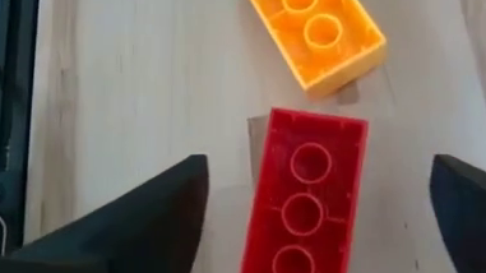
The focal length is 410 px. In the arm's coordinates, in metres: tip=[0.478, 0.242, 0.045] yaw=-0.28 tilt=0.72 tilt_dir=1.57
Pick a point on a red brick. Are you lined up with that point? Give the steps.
Red brick: pixel (302, 216)
Where the gripper would land, going straight down: (329, 181)
Error right in the image: about -0.009 m
Error up in the image: about -0.010 m
Image right, in the arm's axes = (cos(yaw), sin(yaw)) = (cos(-0.28), sin(-0.28)) = (0.961, -0.276)
Image up, in the arm's axes = (-sin(yaw), cos(yaw)) = (0.276, 0.961)
Move = error right * image right + error up * image up = -0.009 * (0.961, -0.276) + (-0.010) * (0.276, 0.961) = (-0.011, -0.007) m
New position = tip + move = (0.478, 0.242) + (-0.011, -0.007) = (0.467, 0.235) m
Distance to move = sqrt((-0.011)^2 + (-0.007)^2) = 0.013 m
Lined up (within 0.02 m)? 0.013 < 0.02, so yes
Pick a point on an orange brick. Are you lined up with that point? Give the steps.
Orange brick: pixel (304, 12)
Where the gripper would land, going straight down: (329, 181)
Error right in the image: about -0.005 m
Error up in the image: about 0.053 m
Image right, in the arm's axes = (cos(yaw), sin(yaw)) = (cos(-0.28), sin(-0.28)) = (0.961, -0.276)
Image up, in the arm's axes = (-sin(yaw), cos(yaw)) = (0.276, 0.961)
Move = error right * image right + error up * image up = -0.005 * (0.961, -0.276) + 0.053 * (0.276, 0.961) = (0.010, 0.052) m
New position = tip + move = (0.478, 0.242) + (0.010, 0.052) = (0.488, 0.294) m
Distance to move = sqrt(0.010^2 + 0.052^2) = 0.053 m
Lined up (within 0.02 m)? 0.053 >= 0.02, so no
